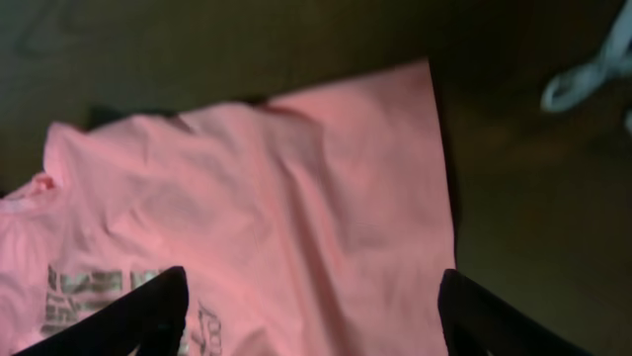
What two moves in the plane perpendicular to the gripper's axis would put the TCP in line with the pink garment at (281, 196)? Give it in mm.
It's 26 millimetres left and 48 millimetres down in the gripper's frame.

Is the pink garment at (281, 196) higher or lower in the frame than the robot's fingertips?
The pink garment at (281, 196) is higher in the frame.

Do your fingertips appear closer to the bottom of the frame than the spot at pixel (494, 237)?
Yes.

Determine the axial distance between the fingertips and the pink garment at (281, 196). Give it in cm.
Close to 15.2 centimetres.

